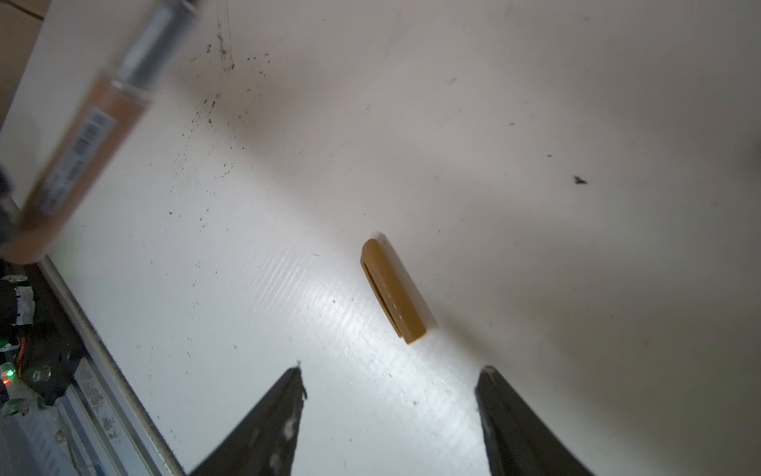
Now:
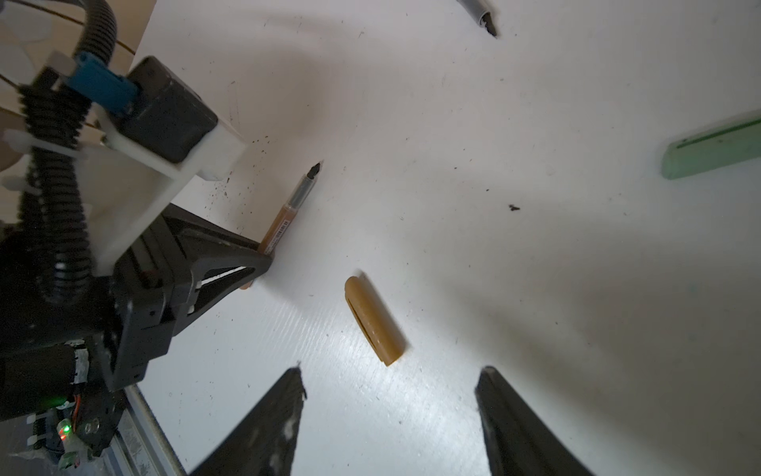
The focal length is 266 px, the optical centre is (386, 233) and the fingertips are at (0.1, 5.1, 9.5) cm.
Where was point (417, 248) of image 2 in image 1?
[453, 215]
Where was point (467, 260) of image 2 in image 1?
[513, 234]
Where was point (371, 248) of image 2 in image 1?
[395, 208]
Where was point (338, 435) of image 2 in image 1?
[340, 409]
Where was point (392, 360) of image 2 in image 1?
[413, 338]
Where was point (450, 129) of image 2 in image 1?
[509, 75]
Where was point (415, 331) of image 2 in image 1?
[443, 307]
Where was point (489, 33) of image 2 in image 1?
out of view
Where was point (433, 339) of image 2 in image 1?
[463, 319]
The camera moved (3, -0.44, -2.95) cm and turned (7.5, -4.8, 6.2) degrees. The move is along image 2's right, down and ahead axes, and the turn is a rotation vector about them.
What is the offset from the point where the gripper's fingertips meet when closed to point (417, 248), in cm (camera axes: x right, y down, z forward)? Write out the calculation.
Match in image 1: (453, 215)
Lens distortion: small
With the camera's turn undone = (453, 215) rotated by (-7.5, 4.8, -6.2) degrees = (477, 241)
Shift in x = 477 - 417 = 60 px
Pixels from centre = 477 - 386 = 91 px
Depth = (focal length · move right - pixels from centre · move ahead) / shift = (266 · 3 - 91 · (-2.95)) / 60 = (798 - (-268.45)) / 60 = 1066.45 / 60 = 17.8 cm
Right of the camera = (x - centre x) · depth / focal length = (417 - 386) · 17.8 / 266 = 2.1 cm
Down from the camera = (y - centre y) · depth / focal length = (248 - 233) · 17.8 / 266 = 1.0 cm
Offset = (right, down, depth) - fingertips = (2.1, 1.0, 17.8) - (0.1, 5.1, 9.5) = (2.0, -4.1, 8.3) cm
Would closing now pinch that exact spot? no
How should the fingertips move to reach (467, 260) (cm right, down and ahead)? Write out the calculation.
Match in image 1: (513, 234)
Lens distortion: small
With the camera's turn undone = (513, 234) rotated by (-7.5, 4.8, -6.2) degrees = (544, 254)
Shift in x = 544 - 467 = 77 px
Pixels from centre = 544 - 386 = 158 px
Depth = (focal length · move right - pixels from centre · move ahead) / shift = (266 · 3 - 158 · (-2.95)) / 77 = (798 - (-466.1)) / 77 = 1264.1 / 77 = 16.4 cm
Right of the camera ≈ 5.0 cm
Down from the camera ≈ 1.5 cm
Offset = (right, down, depth) - fingertips = (5.0, 1.5, 16.4) - (0.1, 5.1, 9.5) = (4.9, -3.6, 6.9) cm
Would closing now pinch that exact spot? no
